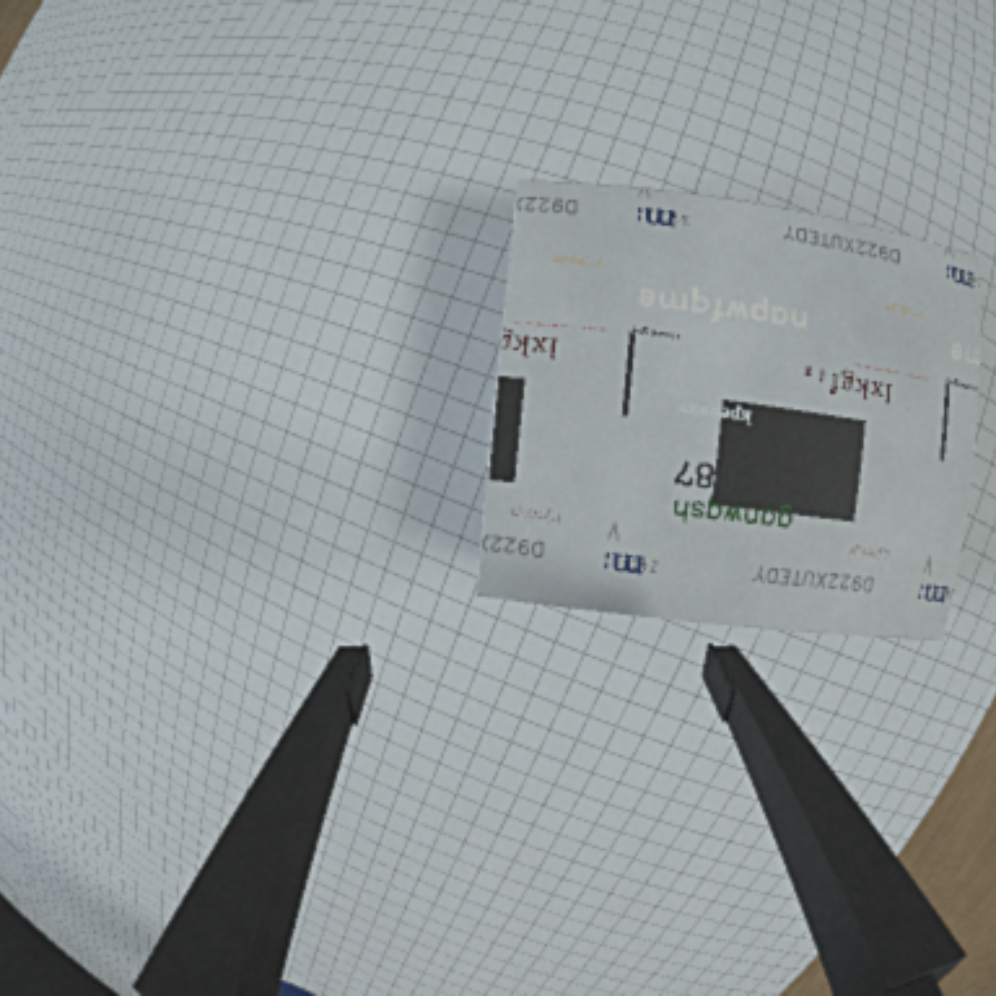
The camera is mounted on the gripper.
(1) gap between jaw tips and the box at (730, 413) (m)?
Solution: About 0.103 metres
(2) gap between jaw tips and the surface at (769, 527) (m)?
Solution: About 0.091 metres
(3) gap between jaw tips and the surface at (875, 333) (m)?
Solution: About 0.161 metres
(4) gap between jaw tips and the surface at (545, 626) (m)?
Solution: About 0.087 metres
